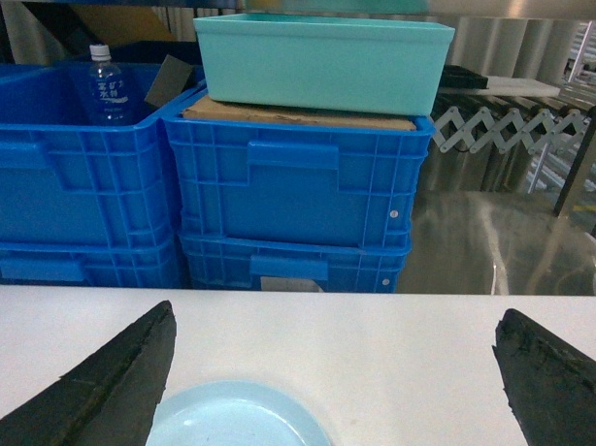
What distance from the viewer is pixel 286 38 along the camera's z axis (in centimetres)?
47.0

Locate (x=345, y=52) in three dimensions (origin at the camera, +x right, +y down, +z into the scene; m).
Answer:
(0.056, -0.204, 0.469)

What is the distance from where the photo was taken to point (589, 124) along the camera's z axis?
1.03m

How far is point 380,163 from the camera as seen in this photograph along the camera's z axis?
1.497ft

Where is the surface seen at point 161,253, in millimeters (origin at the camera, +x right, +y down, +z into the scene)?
(-176, 40, 502)

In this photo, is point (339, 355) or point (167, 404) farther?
point (339, 355)

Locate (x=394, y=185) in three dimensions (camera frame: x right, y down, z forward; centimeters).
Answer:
(11.6, -4.5, 47.1)

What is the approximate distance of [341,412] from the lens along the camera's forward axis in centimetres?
35.4

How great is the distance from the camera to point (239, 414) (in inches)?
13.52

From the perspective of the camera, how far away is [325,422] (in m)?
0.34

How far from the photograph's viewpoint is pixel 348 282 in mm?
537

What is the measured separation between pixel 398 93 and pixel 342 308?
0.28 meters

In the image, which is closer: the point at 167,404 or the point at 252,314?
the point at 167,404

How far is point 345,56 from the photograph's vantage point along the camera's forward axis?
472 mm

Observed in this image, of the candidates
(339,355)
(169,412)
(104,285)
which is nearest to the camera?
(169,412)

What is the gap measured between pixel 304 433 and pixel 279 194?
26.6 centimetres

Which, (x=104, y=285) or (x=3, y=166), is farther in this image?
(x=104, y=285)

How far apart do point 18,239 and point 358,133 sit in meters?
0.44

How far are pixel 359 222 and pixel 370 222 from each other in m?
0.01

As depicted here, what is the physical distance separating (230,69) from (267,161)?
148 mm

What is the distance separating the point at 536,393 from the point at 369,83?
1.485ft

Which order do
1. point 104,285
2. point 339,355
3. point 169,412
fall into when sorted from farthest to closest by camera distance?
point 104,285 > point 339,355 > point 169,412

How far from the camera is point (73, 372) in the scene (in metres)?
0.07
